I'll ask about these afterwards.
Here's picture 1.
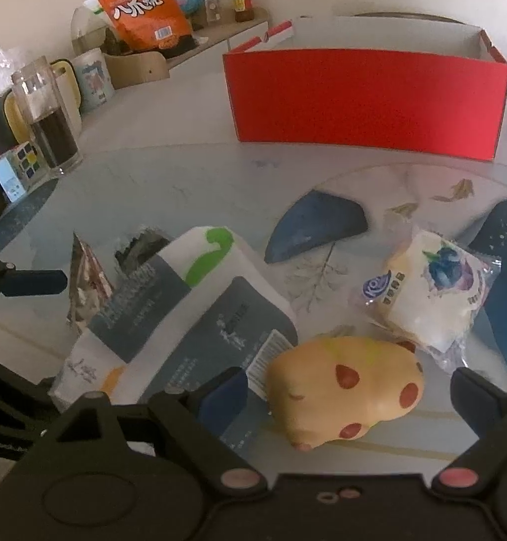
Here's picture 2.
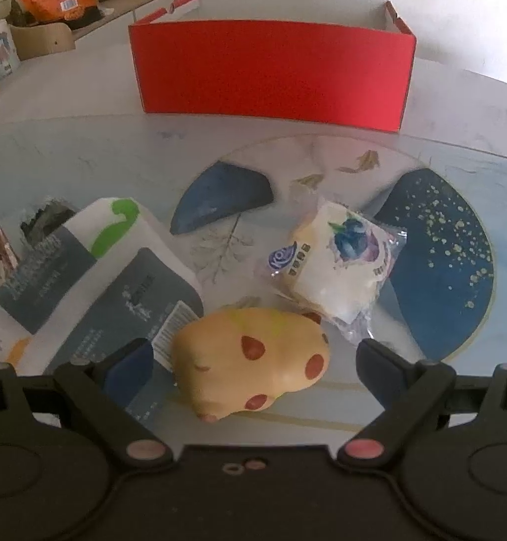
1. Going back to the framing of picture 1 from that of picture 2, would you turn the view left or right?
Left
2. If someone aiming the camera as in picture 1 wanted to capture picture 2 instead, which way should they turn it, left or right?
Right
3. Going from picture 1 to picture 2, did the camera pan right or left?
Right
